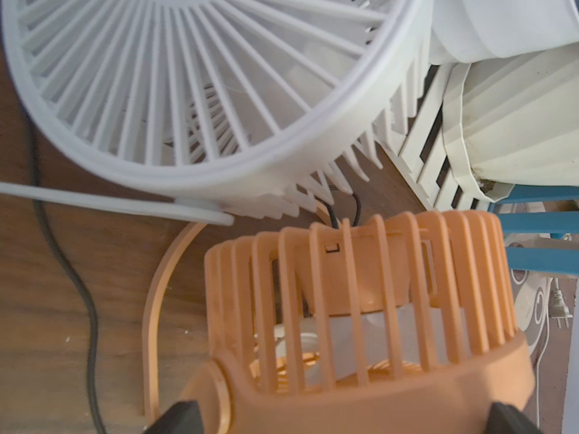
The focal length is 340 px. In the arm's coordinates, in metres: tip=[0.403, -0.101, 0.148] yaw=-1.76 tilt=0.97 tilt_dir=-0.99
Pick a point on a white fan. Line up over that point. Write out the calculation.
White fan: pixel (218, 14)
Going straight down, the gripper lands at: (339, 405)
Gap right in the image ≈ -0.032 m
Gap up in the image ≈ 0.103 m
Image right, in the arm's axes = (cos(yaw), sin(yaw)) = (cos(-1.76), sin(-1.76)) = (-0.188, -0.982)
Image up, in the arm's axes = (-sin(yaw), cos(yaw)) = (0.982, -0.188)
Move = gap right × image right + gap up × image up = -0.032 × (-0.188, -0.982) + 0.103 × (0.982, -0.188) = (0.107, 0.012) m
New position = tip + move = (0.403, -0.101) + (0.107, 0.012) = (0.510, -0.089) m
Length of the move = √(0.107² + 0.012²) = 0.108 m
Already lined up (within 0.02 m)? 0.108 ≥ 0.02, so no
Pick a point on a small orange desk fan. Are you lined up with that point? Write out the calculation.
Small orange desk fan: pixel (416, 308)
Going straight down, the gripper lands at: (339, 405)
Gap right in the image ≈ 0.013 m
Gap up in the image ≈ 0.025 m
Image right, in the arm's axes = (cos(yaw), sin(yaw)) = (cos(-1.76), sin(-1.76)) = (-0.188, -0.982)
Image up, in the arm's axes = (-sin(yaw), cos(yaw)) = (0.982, -0.188)
Move = gap right × image right + gap up × image up = 0.013 × (-0.188, -0.982) + 0.025 × (0.982, -0.188) = (0.022, -0.017) m
New position = tip + move = (0.403, -0.101) + (0.022, -0.017) = (0.425, -0.118) m
Length of the move = √(0.022² + (-0.017)²) = 0.028 m
Lined up (within 0.02 m)? 0.028 ≥ 0.02, so no
